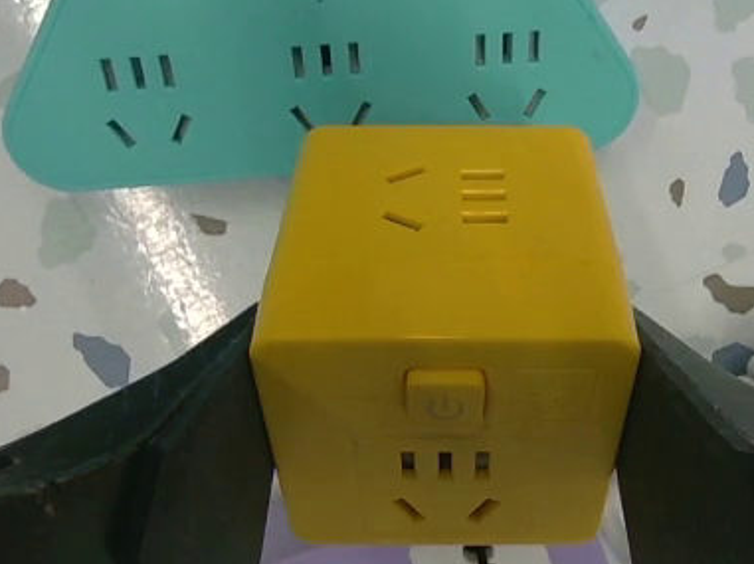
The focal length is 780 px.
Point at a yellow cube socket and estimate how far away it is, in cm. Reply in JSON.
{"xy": [448, 349], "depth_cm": 11.3}
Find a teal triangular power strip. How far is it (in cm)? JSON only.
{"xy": [246, 2], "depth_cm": 16.5}
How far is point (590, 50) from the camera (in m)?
0.181
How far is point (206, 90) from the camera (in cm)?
17.3
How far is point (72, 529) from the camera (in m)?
0.064
